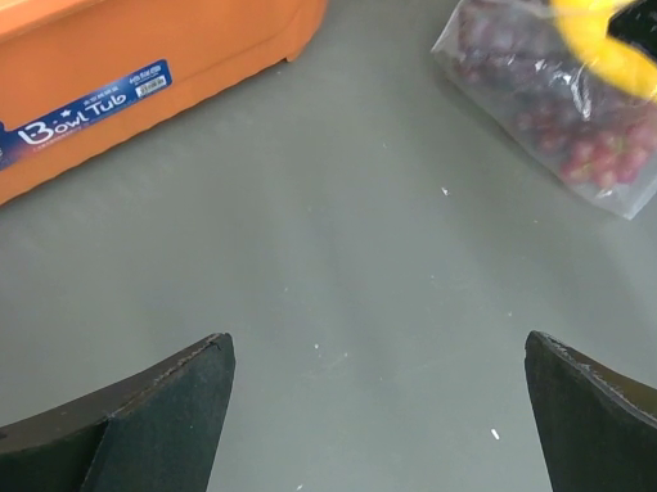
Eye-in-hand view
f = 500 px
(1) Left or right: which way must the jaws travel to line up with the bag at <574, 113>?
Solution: right
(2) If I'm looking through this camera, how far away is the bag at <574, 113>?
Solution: 40.0 cm
